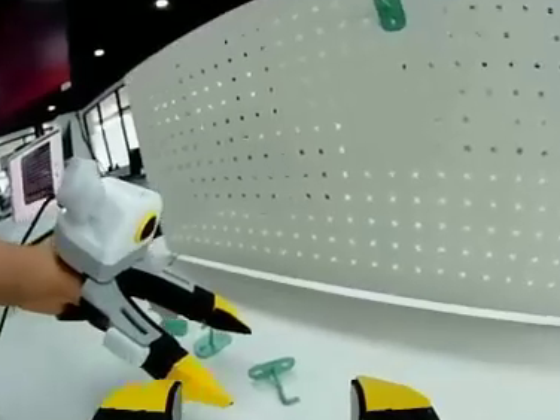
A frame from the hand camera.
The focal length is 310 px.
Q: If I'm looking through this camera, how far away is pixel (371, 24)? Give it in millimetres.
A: ~255 millimetres.
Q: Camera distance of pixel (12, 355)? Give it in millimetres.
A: ~315 millimetres.
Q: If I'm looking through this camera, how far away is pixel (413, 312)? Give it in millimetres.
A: ~319 millimetres.
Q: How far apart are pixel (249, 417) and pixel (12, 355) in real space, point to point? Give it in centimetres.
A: ~40.3 centimetres.
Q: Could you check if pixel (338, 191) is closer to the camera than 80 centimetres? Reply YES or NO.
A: YES.
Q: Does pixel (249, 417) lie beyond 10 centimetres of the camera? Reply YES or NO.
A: YES.
